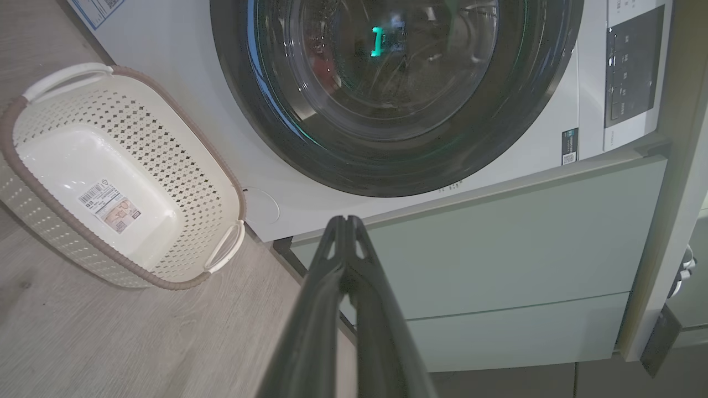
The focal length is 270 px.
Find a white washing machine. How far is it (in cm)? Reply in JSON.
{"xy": [379, 105], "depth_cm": 45.6}
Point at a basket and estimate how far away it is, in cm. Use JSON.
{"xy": [119, 184], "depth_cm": 44.8}
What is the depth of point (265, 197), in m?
0.607
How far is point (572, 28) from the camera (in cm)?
32.4
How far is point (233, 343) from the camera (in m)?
0.576
